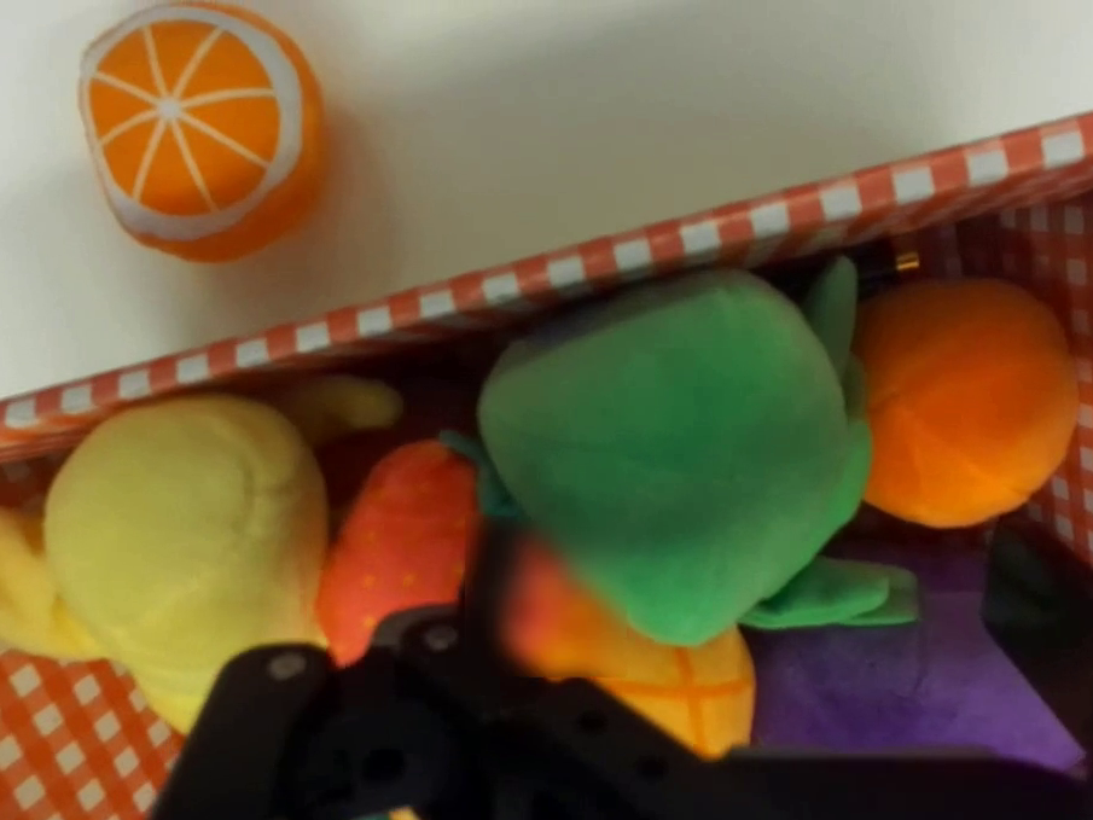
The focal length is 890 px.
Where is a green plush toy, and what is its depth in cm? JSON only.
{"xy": [667, 435], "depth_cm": 14.2}
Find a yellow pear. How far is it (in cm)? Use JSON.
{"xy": [186, 531], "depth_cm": 14.6}
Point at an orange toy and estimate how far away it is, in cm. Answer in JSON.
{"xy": [963, 399], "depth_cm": 18.1}
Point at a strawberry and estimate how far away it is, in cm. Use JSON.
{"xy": [401, 545], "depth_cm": 15.9}
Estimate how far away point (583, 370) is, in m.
0.145
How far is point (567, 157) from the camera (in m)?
0.224
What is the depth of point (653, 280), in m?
0.149
